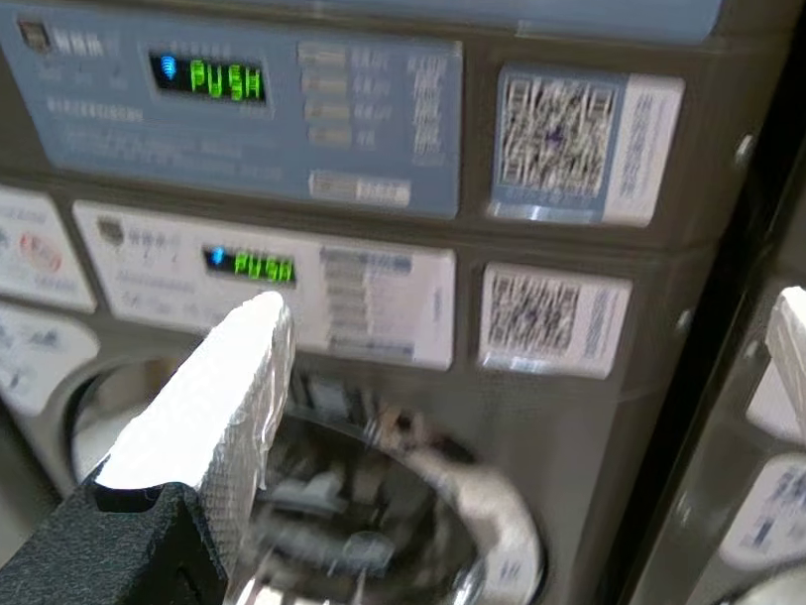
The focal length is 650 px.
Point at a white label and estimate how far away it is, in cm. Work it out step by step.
Location: (370, 291)
Endpoints: (93, 262), (452, 311)
Size in pixels = √((452 - 93)² + (311 - 262)²) = 362 px
Actual size ≈ 27.8 cm
Distance from the camera = focal length × actual size / size in pixels = 650 × 27.8 / 362 = 49.9 cm
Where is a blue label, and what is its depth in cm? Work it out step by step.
Location: (242, 107)
Endpoints: (19, 86), (459, 130)
Size in pixels = √((459 - 19)² + (130 - 86)²) = 442 px
Actual size ≈ 27.7 cm
Distance from the camera = focal length × actual size / size in pixels = 650 × 27.7 / 442 = 40.7 cm
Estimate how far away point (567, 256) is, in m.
0.425
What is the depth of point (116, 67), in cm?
37.8
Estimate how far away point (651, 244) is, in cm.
41.3
